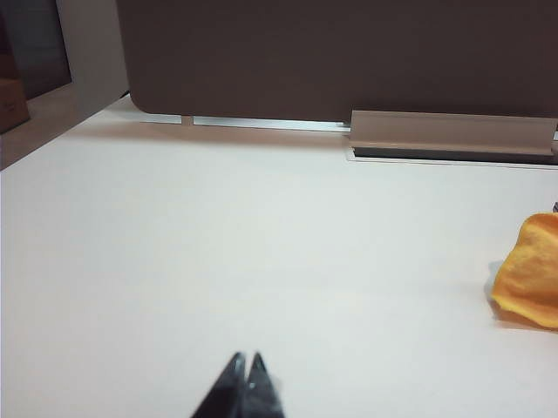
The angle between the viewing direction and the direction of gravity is 62°.
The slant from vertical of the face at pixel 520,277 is 28°.
